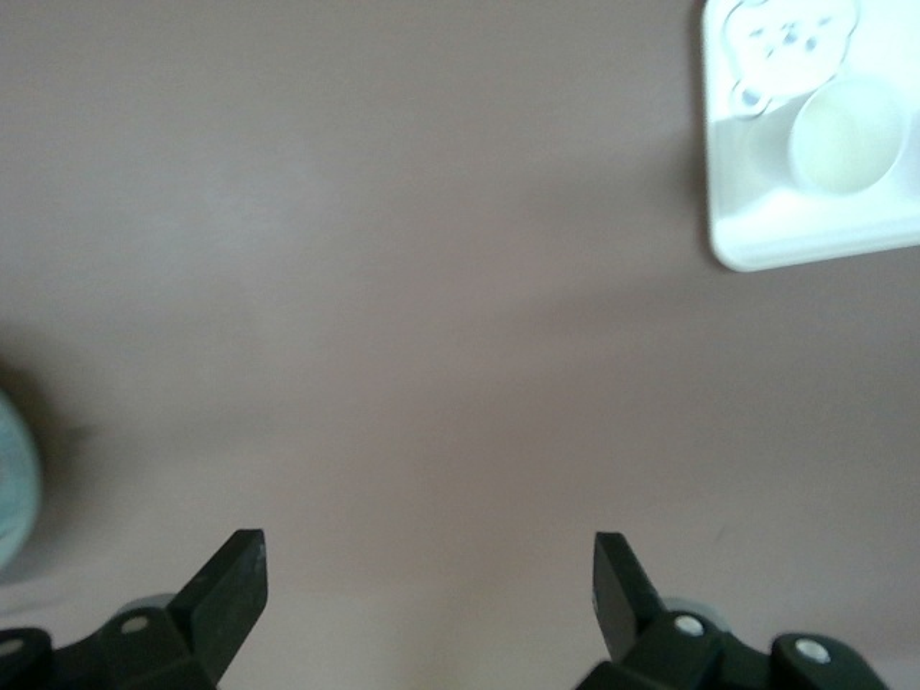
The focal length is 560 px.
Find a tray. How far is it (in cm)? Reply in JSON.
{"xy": [805, 243], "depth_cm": 45.4}
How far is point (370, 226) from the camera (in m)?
0.446
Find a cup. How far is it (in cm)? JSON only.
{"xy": [843, 134], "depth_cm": 37.0}
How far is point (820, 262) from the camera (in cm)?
46.4
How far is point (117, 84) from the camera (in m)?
0.413
